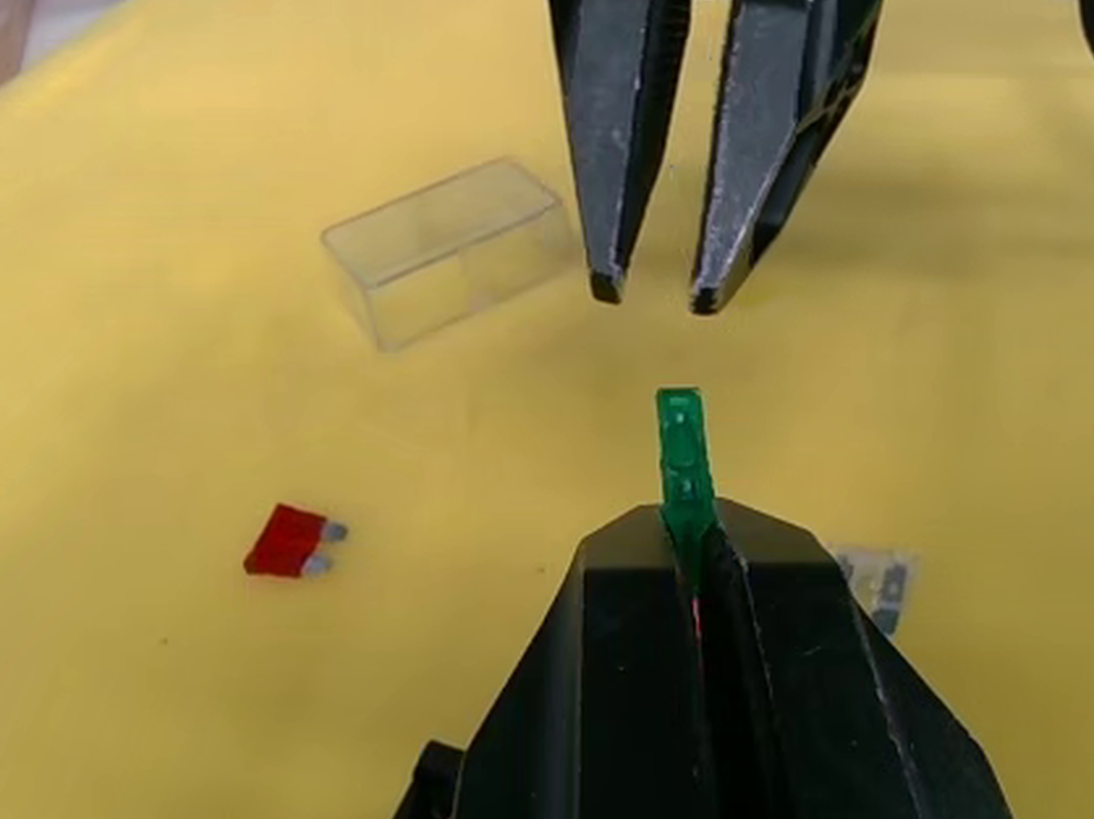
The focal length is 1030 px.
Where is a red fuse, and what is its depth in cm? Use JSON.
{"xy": [289, 545], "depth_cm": 23.5}
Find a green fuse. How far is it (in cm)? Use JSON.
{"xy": [684, 459], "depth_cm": 9.1}
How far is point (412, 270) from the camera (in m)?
0.29
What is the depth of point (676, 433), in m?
0.09
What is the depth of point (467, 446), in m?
0.25
